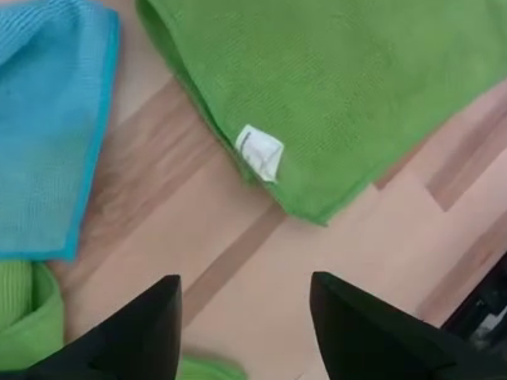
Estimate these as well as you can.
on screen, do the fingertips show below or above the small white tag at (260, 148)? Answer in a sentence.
The fingertips appear below the small white tag at (260, 148) in the 2D image.

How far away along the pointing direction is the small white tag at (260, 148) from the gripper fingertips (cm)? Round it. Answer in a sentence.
Measured along the approach axis, the fingertips are short of the small white tag at (260, 148) by 11 cm.

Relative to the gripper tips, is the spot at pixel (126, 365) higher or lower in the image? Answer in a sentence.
In the image, the spot at pixel (126, 365) appears lower than the gripper tips.

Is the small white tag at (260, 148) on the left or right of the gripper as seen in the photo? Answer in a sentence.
From the hand's current position, the small white tag at (260, 148) is to the right.

